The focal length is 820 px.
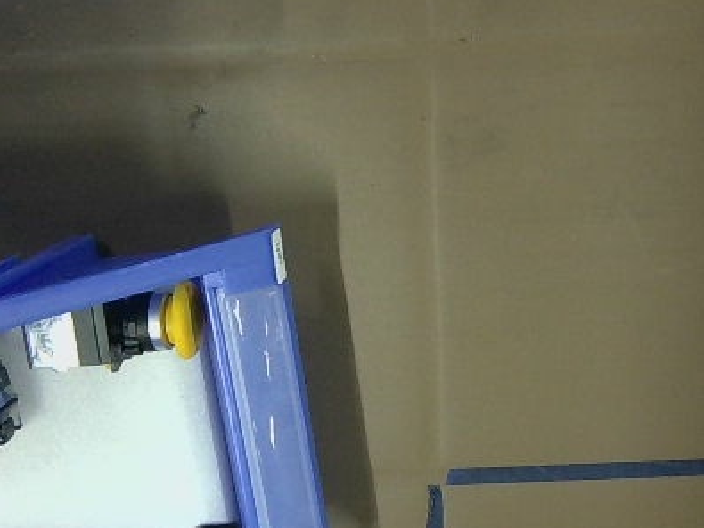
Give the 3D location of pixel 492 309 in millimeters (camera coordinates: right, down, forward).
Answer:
(77, 25, 446)

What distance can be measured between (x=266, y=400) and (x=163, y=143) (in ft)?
0.471

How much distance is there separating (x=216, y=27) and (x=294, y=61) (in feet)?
0.139

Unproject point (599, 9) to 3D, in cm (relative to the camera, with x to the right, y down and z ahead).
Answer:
(12.5, -12.9, 40.4)

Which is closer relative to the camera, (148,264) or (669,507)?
(148,264)

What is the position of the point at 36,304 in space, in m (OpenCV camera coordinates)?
(-0.124, 0.016, 0.341)

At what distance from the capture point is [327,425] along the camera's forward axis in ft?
1.541

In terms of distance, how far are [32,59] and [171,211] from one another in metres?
0.102

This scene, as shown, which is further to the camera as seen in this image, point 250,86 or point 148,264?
point 250,86

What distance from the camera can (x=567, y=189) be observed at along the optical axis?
42.7 cm

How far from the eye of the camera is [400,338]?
45.4 centimetres

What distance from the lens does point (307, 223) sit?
0.443 m

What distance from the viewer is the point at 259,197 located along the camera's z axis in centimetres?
44.2

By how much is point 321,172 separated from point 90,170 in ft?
0.397

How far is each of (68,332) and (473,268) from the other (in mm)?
203

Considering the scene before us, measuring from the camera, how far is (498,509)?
1.555 ft

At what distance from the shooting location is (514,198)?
43.1cm

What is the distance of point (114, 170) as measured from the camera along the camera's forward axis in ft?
1.458

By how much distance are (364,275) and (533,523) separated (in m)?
0.177

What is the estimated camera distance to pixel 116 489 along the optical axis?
1.523 feet
